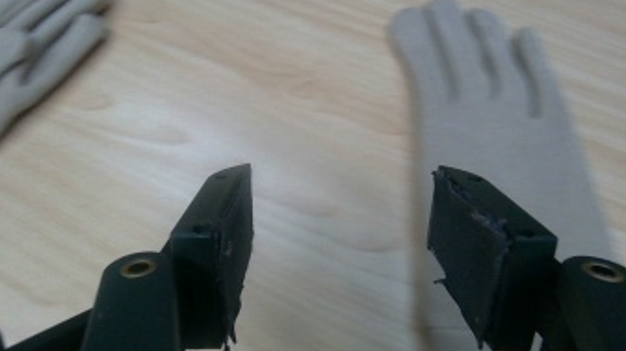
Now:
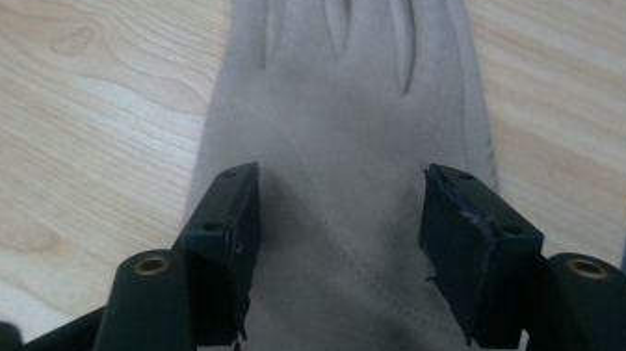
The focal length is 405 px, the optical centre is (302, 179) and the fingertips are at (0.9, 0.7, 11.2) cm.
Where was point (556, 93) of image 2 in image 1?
[608, 117]
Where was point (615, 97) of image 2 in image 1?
out of view
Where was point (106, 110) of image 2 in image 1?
[338, 132]
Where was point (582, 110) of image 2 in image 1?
[625, 127]
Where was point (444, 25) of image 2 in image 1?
[548, 79]
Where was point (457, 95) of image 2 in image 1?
[562, 119]
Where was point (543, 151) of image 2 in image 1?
[606, 152]
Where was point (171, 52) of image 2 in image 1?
[368, 96]
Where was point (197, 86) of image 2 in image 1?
[391, 116]
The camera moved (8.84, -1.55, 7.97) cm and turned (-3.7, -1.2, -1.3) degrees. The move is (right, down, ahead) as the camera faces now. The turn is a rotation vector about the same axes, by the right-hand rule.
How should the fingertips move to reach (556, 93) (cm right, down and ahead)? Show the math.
Same point in image 1: (608, 117)
Lens distortion: small
Corrected for the turn = (608, 117) rotated by (3.7, 1.2, 1.3) degrees = (627, 96)
Parallax in x = 627 - 556 = 71 px
Pixels from centre = 627 - 302 = 325 px
Depth = (focal length * move right - pixels from centre * move ahead) / parallax = (405 * 8.84 - 325 * 7.97) / 71 = (3580.2 - 2590.25) / 71 = 989.95 / 71 = 13.9 cm
Right of the camera = (x - centre x) * depth / focal length = (556 - 302) * 13.9 / 405 = 8.7 cm
Down from the camera = (y - centre y) * depth / focal length = (93 - 179) * 13.9 / 405 = -3.0 cm
Offset = (right, down, depth) - fingertips = (8.7, -3.0, 13.9) - (0.9, 0.7, 11.2) = (7.8, -3.7, 2.7) cm
Would closing now pinch that exact spot? no
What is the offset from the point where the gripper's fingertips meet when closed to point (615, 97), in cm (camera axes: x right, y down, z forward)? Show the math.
Same point in image 1: out of view, so can't triangulate
Estimated depth ~ 13.6 cm
Right of the camera ~ 10.7 cm
Down from the camera ~ -2.8 cm
Offset = (right, down, depth) - fingertips = (10.7, -2.8, 13.6) - (0.9, 0.7, 11.2) = (9.8, -3.5, 2.4) cm
Would closing now pinch that exact spot? no
